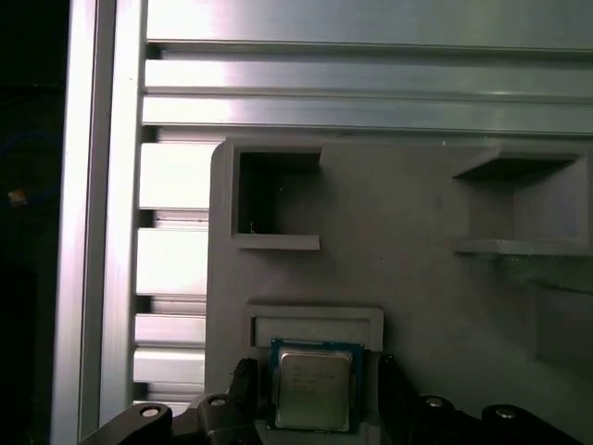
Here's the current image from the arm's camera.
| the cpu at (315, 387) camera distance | 14.8 cm |
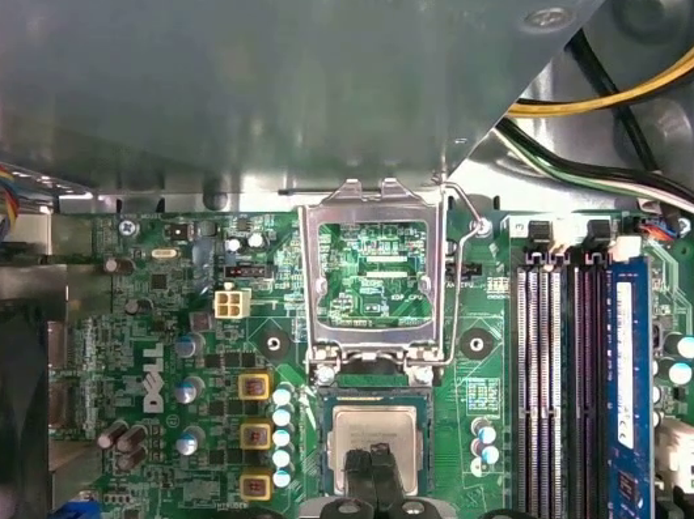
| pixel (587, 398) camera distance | 18.3 cm |
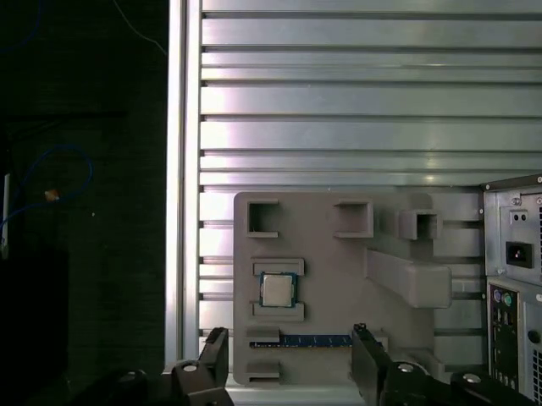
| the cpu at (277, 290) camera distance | 35.1 cm |
